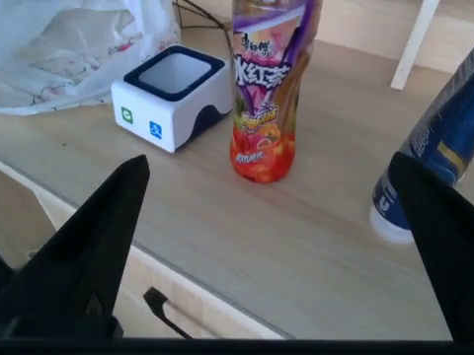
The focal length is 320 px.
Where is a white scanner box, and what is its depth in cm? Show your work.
Location: (173, 95)
Opposite edges: (126, 128), (226, 62)
Size in the image = sqrt((226 - 126)^2 + (128 - 62)^2) = 120 px
Real size ≈ 13.7 cm
Distance = focal length * real size / size in the image = 320 * 13.7 / 120 = 36.5 cm
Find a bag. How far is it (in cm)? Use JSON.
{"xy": [35, 59], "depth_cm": 50.3}
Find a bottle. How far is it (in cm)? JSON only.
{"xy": [276, 24], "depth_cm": 21.3}
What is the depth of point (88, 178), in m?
0.330
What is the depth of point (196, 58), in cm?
38.0
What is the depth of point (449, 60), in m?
0.477
